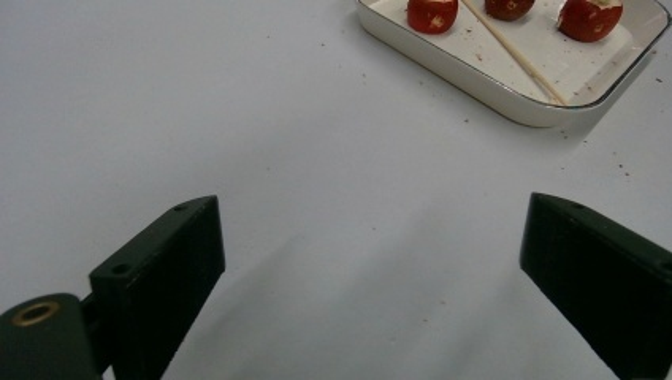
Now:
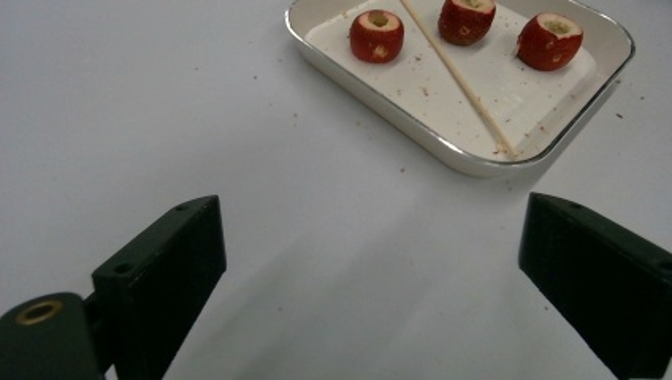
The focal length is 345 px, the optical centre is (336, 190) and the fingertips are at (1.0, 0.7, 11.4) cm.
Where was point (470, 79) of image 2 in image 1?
[518, 47]
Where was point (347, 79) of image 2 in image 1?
[411, 40]
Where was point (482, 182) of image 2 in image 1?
[539, 132]
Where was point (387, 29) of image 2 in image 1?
[444, 1]
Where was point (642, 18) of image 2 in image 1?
out of view
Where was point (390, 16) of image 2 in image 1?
out of view
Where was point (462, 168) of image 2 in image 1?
[521, 119]
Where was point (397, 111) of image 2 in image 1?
[461, 65]
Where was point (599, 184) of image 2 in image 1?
[647, 135]
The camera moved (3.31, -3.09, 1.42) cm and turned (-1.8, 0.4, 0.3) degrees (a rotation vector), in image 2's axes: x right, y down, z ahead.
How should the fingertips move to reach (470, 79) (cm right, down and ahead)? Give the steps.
In image 1: (518, 47)
Lens distortion: small
Without the rotation = (518, 47) rotated by (1.8, -0.4, -0.3) degrees = (517, 34)
Disparity in x = 517 - 470 = 47 px
Pixels from centre = 517 - 336 = 181 px
Depth = (focal length * move right - pixels from centre * move ahead) / disparity = (345 * 3.31 - 181 * 1.42) / 47 = (1141.95 - 257.02) / 47 = 884.93 / 47 = 18.8 cm
Right of the camera = (x - centre x) * depth / focal length = (470 - 336) * 18.8 / 345 = 7.3 cm
Down from the camera = (y - centre y) * depth / focal length = (79 - 190) * 18.8 / 345 = -6.0 cm
From the fingertips = (right, down, depth) - fingertips = (7.3, -6.0, 18.8) - (1.0, 0.7, 11.4) = (6.3, -6.7, 7.4) cm
Between the fingers? no
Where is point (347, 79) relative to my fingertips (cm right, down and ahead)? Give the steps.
In image 1: (411, 40)
Lens distortion: small
Without the rotation = (411, 40) rotated by (1.8, -0.4, -0.3) degrees = (409, 27)
Disparity in x = 409 - 347 = 62 px
Pixels from centre = 409 - 336 = 73 px
Depth = (focal length * move right - pixels from centre * move ahead) / disparity = (345 * 3.31 - 73 * 1.42) / 62 = (1141.95 - 103.66) / 62 = 1038.29 / 62 = 16.7 cm
Right of the camera = (x - centre x) * depth / focal length = (347 - 336) * 16.7 / 345 = 0.5 cm
Down from the camera = (y - centre y) * depth / focal length = (79 - 190) * 16.7 / 345 = -5.4 cm
From the fingertips = (right, down, depth) - fingertips = (0.5, -5.4, 16.7) - (1.0, 0.7, 11.4) = (-0.5, -6.1, 5.3) cm
Between the fingers? no
